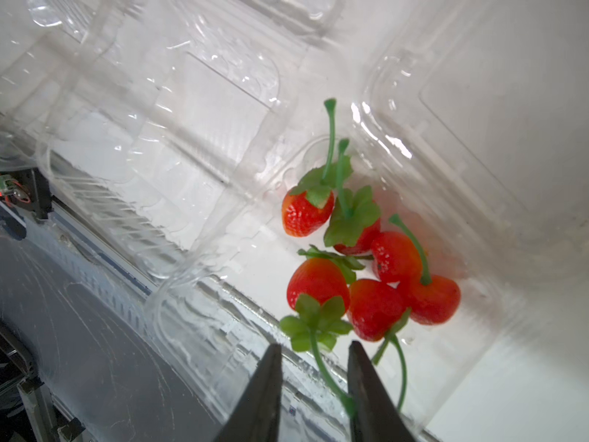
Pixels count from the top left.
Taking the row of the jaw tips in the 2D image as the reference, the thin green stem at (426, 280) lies above it.
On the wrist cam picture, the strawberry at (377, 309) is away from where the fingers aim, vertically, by 0.4 inches up.
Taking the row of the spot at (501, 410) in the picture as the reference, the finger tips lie above it.
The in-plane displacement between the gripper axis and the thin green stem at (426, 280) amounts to 2.0 inches to the right and 0.7 inches up.
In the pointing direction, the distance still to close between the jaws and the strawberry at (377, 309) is 0.5 inches.
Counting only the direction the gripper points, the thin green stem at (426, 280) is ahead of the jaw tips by 0.9 inches.
